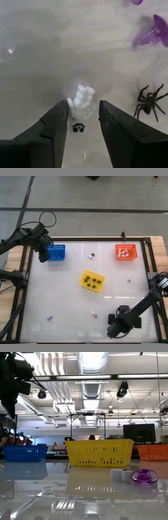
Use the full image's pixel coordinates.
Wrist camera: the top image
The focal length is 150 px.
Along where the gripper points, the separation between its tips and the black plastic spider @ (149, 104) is 1.4 cm.
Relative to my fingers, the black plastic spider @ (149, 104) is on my right.
